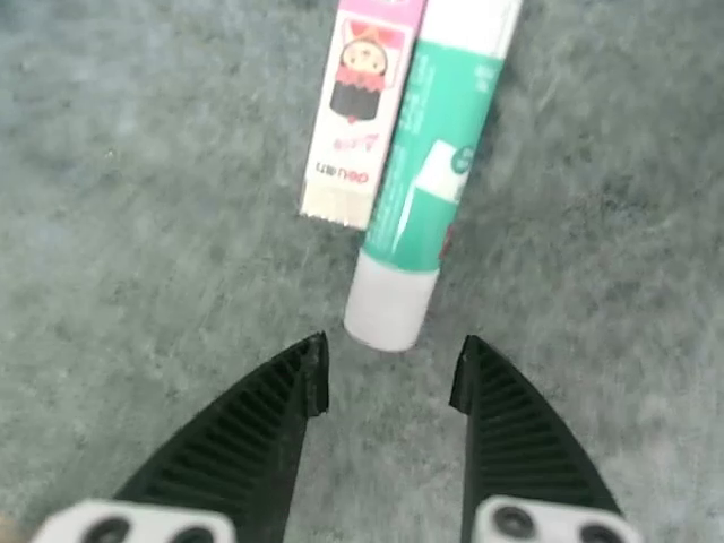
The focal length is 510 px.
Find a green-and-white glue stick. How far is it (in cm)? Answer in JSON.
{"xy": [464, 42], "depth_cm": 10.5}
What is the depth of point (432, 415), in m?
0.16
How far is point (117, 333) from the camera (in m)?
0.15
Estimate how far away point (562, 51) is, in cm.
12.2
